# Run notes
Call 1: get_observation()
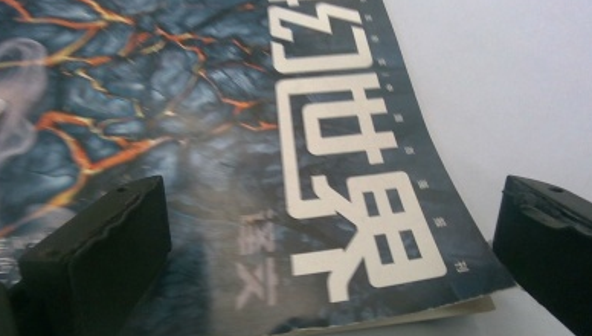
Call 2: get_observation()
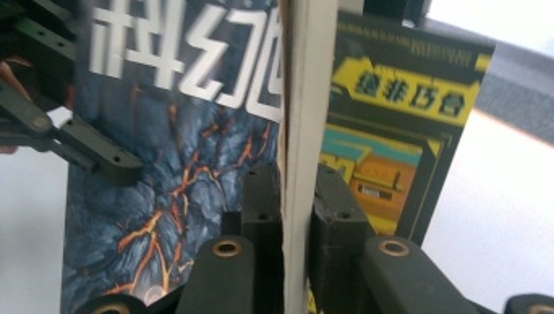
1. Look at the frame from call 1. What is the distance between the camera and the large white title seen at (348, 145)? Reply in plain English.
It's 10.3 cm away.
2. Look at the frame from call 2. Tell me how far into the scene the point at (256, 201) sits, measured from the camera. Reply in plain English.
The camera is 8.5 cm from the point at (256, 201).
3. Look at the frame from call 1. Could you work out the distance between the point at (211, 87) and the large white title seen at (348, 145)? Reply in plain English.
Just about 5.2 cm.
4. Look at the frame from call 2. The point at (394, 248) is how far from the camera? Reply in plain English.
Roughly 7.3 cm from the viewpoint.
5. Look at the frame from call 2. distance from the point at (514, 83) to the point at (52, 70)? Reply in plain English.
They're about 182.0 cm apart.
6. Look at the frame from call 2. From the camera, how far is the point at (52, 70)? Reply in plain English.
Roughly 18.2 cm from the viewpoint.
